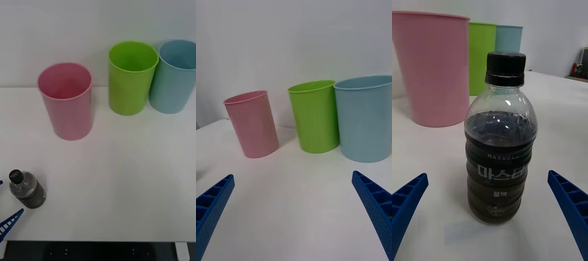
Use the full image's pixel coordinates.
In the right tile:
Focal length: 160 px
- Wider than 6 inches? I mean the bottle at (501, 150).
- Nope
